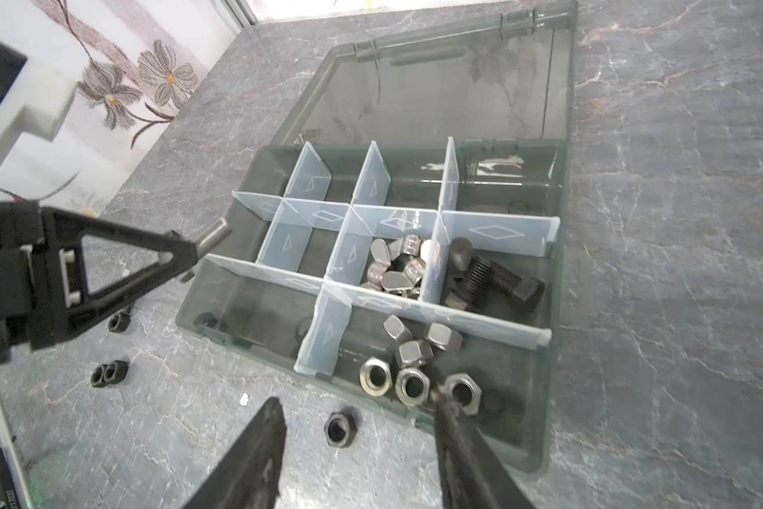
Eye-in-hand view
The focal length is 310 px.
Input: If you stood in front of the camera looking at it, would the black nut seen at (115, 371) be on your right?
Output: yes
Input: A lid slides in horizontally and hides the black nut seen at (115, 371) only after hiding the silver hex nut seen at (444, 337). From which side of the image does it enter: left or right?
Output: right
Input: When the gripper slides sideways to push the silver hex nut seen at (444, 337), which side of the gripper trails, right or left, from the camera's view?
Output: left
Input: To stretch a string straight from the camera to one object, which needs the shorter string, the black nut seen at (115, 371) or the silver hex nut seen at (444, 337)?
Output: the silver hex nut
Input: If the camera's view of one object were obstructed by the other after lining them up, which would be getting obstructed, the black nut seen at (115, 371) or the silver hex nut seen at (444, 337)?
Output: the black nut
